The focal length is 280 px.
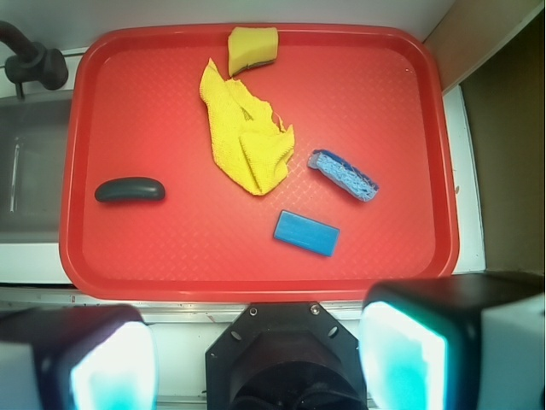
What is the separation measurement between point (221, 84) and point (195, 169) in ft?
0.32

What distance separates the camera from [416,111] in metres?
0.32

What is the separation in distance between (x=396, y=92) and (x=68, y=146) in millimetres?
375

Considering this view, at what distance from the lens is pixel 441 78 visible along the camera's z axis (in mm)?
310

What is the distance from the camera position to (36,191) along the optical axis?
310 millimetres

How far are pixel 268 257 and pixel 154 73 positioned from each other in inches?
9.74

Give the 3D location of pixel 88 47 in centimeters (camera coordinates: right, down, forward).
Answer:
(-21.5, -20.3, 33.2)

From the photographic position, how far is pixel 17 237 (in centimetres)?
30.3

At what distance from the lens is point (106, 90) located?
31.7 cm

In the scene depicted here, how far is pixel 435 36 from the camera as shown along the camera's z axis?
1.011ft

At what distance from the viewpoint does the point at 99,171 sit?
30.7cm

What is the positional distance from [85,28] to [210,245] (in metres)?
0.30

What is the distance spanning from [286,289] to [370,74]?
0.26 metres

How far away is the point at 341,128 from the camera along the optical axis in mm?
314

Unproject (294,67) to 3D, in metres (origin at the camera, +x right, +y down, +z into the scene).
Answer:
(0.041, -0.163, 0.320)

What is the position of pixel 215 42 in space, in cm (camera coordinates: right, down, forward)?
(-5.1, -19.3, 31.9)

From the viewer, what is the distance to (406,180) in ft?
1.01

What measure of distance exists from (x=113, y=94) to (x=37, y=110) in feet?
0.34
